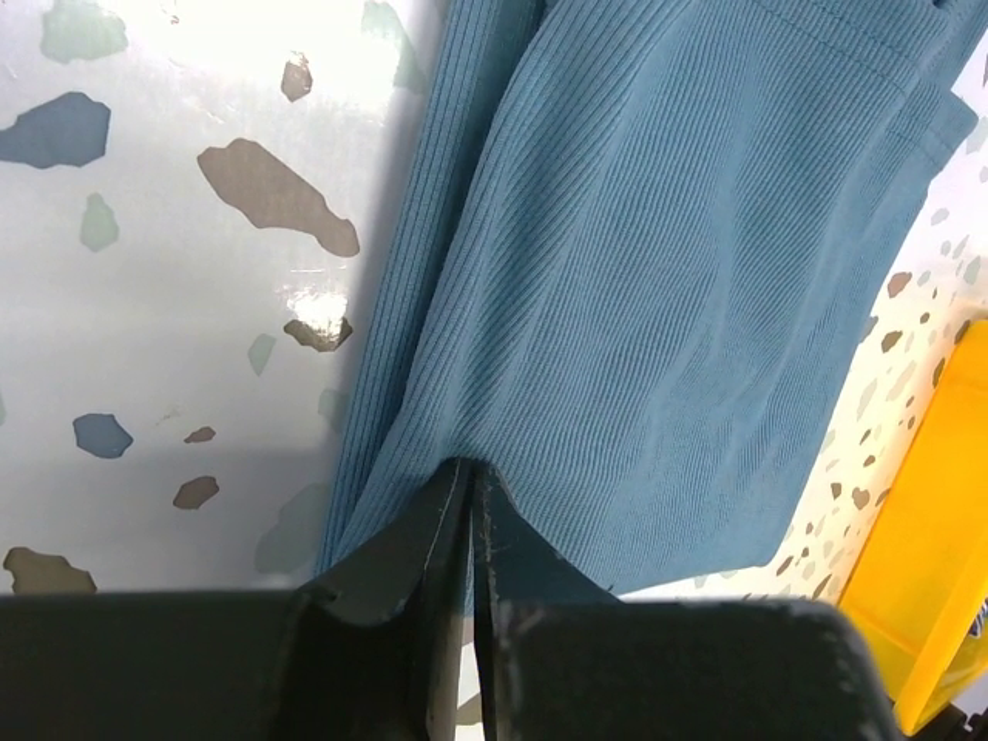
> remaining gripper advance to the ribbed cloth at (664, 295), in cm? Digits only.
4.5
